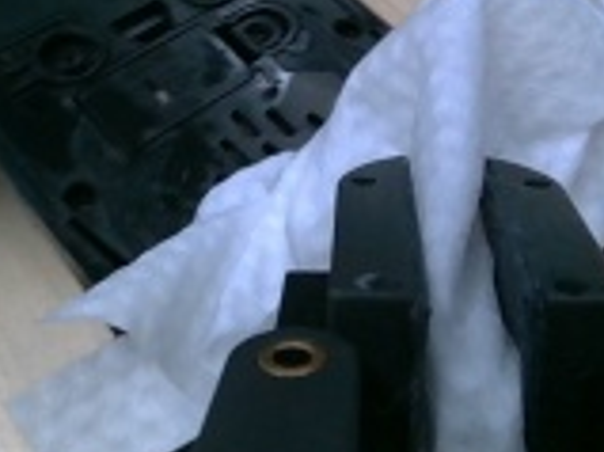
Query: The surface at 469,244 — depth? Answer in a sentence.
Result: The distance between the camera and the surface at 469,244 comes out to 9.1 cm.
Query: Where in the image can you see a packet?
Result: This photo doesn't show any packet.
